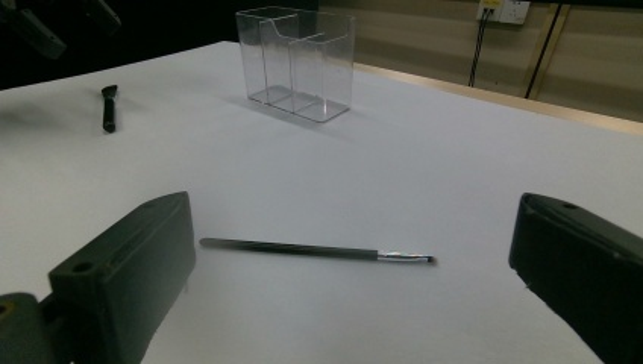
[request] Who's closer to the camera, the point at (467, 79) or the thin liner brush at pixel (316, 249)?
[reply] The thin liner brush at pixel (316, 249).
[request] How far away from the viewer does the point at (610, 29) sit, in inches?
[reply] 42.5 in.
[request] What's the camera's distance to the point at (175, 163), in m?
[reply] 0.300 m.
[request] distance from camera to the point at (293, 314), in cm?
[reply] 17.4 cm.
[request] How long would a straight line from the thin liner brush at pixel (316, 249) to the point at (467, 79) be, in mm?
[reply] 1441 mm.
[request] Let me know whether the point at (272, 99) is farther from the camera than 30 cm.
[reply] Yes.
